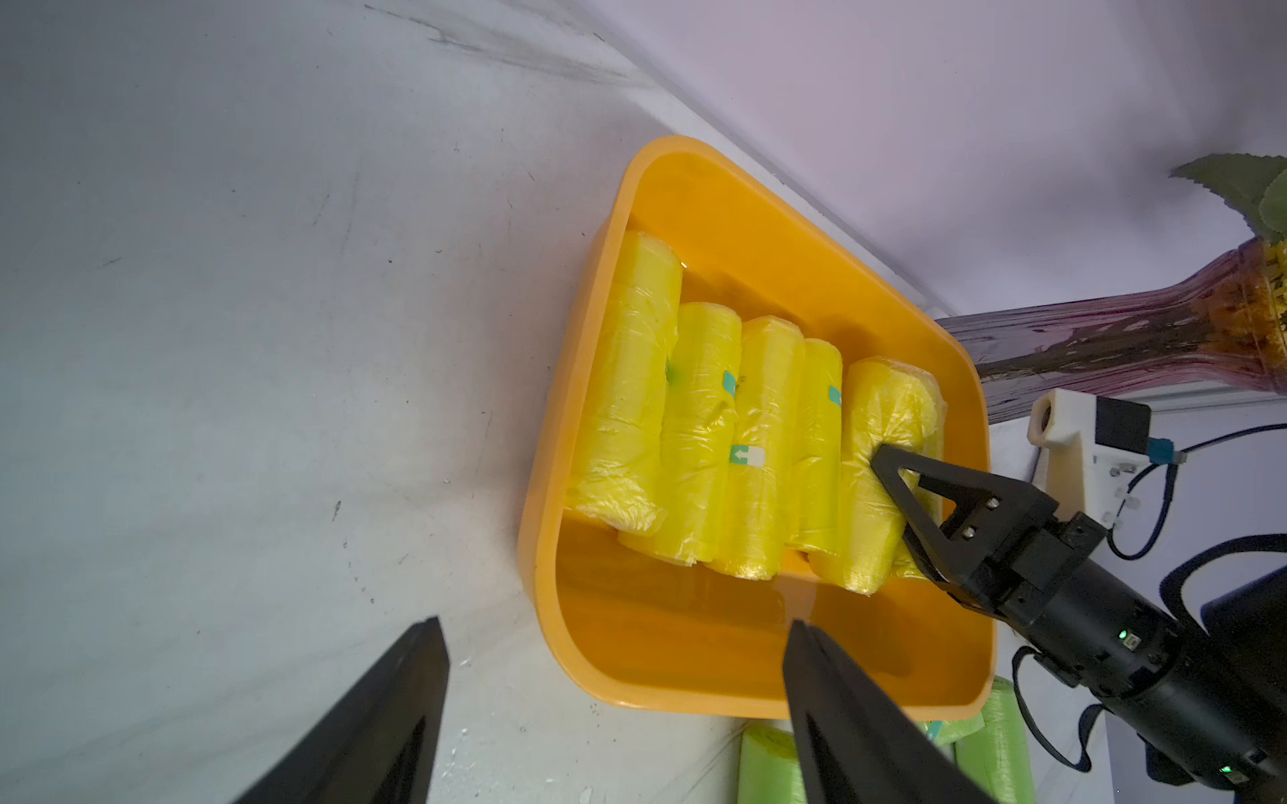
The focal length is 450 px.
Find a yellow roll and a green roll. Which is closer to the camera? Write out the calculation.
Yellow roll: at (614, 484), depth ≈ 19.3 cm
Green roll: at (989, 752), depth ≈ 36.6 cm
Depths: 19.3 < 36.6
Closer to the camera: yellow roll
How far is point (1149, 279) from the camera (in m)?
0.469
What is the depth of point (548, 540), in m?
0.160
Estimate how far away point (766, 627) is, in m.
0.293
